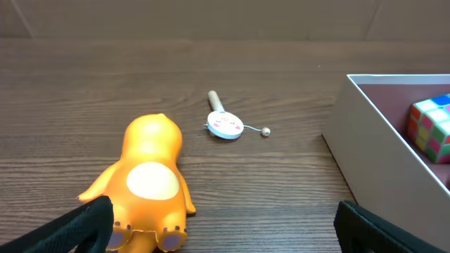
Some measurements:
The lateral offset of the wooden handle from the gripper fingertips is 20 mm to the left.
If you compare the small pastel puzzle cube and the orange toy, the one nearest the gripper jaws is the orange toy.
